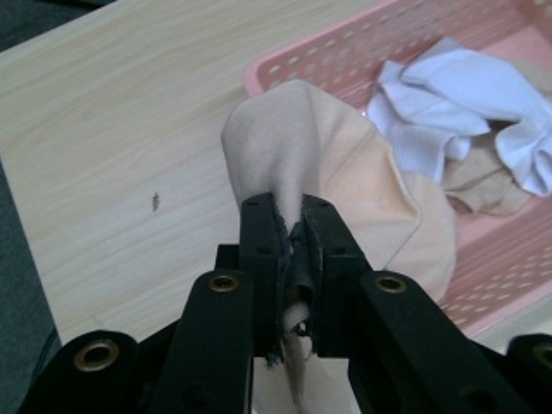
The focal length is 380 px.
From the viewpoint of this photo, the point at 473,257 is 29.8 centimetres away.
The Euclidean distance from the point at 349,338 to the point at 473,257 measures 25.5 centimetres.
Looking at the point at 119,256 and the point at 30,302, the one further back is the point at 30,302.
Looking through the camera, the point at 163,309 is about 28.7 centimetres away.
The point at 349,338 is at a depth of 8.3 centimetres.
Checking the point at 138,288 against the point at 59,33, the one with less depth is the point at 138,288.
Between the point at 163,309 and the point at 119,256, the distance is 5.7 centimetres.
